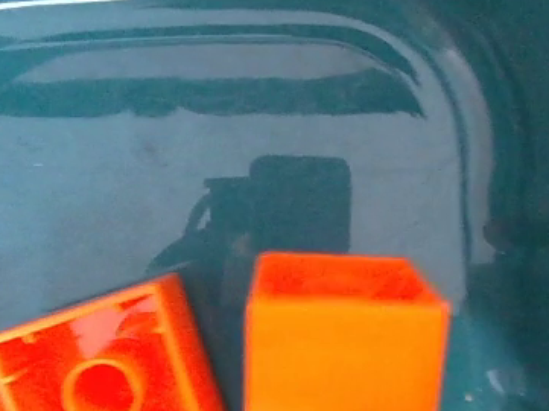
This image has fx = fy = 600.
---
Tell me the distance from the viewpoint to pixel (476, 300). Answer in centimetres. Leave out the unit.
12.1
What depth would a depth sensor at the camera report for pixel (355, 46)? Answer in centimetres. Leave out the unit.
12.2
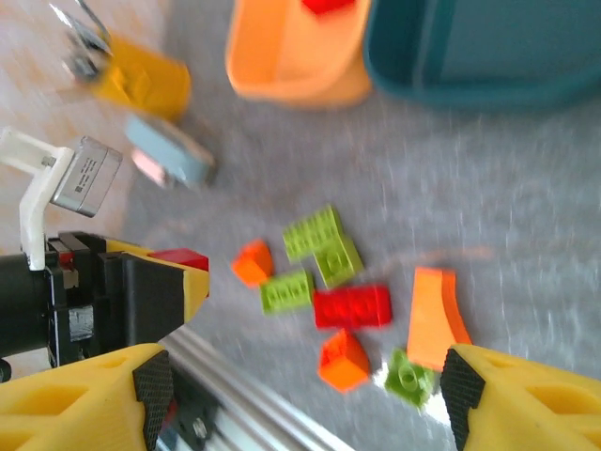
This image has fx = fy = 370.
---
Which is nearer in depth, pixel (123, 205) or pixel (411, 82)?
pixel (411, 82)
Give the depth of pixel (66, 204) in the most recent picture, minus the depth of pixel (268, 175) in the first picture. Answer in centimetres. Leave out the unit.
7.7
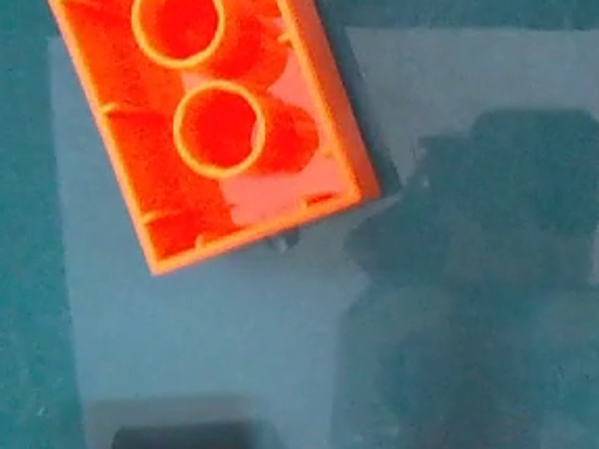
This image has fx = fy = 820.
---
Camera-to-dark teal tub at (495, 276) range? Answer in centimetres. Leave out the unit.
13.1
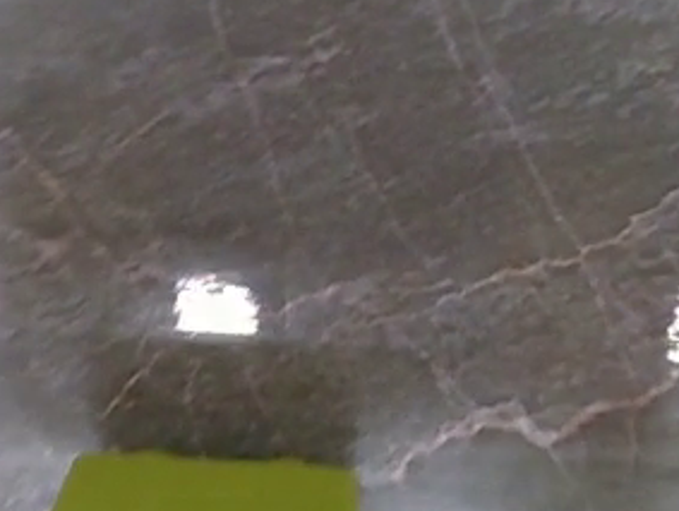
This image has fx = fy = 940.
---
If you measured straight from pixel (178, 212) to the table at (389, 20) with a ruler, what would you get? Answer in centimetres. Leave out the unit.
2.8
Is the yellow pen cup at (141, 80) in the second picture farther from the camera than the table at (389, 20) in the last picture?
Yes
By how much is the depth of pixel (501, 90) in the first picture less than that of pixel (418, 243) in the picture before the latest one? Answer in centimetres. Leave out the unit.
2.2
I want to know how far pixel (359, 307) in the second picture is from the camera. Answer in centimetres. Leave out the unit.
29.4
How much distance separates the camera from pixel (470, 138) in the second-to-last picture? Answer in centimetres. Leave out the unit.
13.1
